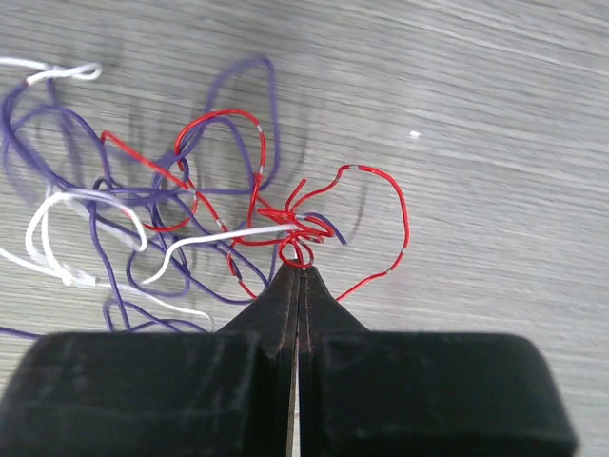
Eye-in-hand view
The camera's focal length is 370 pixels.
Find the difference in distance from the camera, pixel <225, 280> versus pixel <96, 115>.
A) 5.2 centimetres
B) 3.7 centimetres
B) 3.7 centimetres
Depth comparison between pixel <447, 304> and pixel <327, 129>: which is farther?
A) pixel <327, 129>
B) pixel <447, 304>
B) pixel <447, 304>
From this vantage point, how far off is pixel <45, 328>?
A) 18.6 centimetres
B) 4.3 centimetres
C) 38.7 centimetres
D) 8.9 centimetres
A) 18.6 centimetres
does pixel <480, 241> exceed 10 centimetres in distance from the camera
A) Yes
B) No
A) Yes
